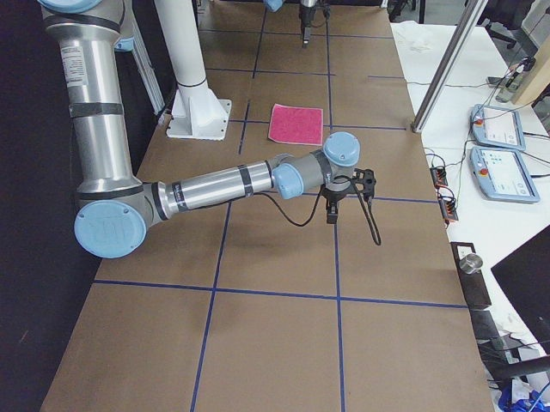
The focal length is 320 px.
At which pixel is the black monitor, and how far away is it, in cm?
(523, 275), 88.5 cm
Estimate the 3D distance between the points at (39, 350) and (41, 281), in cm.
21.9
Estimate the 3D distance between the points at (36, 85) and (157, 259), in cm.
60.2
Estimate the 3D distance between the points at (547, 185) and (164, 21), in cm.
169.1
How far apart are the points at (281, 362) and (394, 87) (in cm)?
141.0
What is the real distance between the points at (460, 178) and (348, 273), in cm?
75.0
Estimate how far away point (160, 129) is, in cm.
144.5
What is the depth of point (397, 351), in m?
0.915
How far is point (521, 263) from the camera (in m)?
0.891
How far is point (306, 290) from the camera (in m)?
1.019
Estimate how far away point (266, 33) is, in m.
1.947
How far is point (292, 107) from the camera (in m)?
1.521
